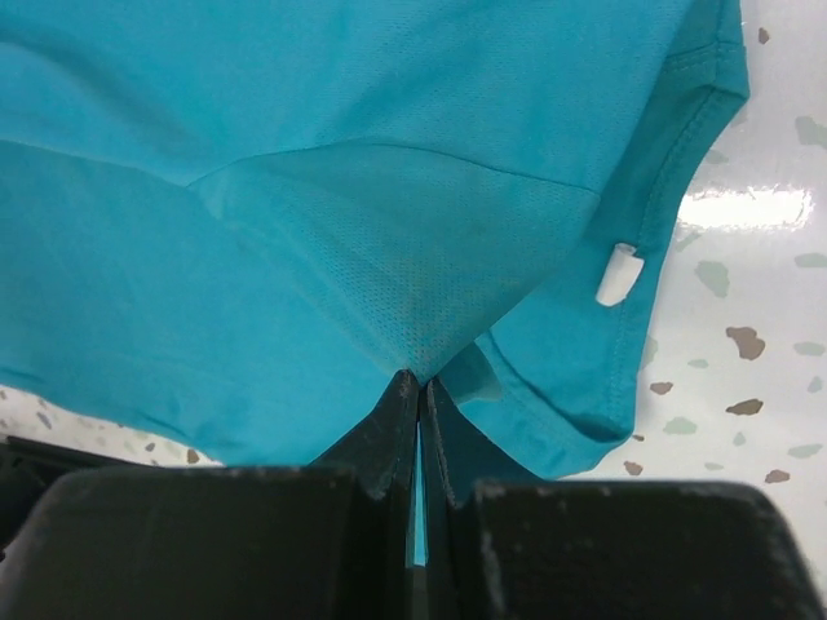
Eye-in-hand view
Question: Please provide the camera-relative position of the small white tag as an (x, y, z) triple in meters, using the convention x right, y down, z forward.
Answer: (0.086, -0.021, 0.218)

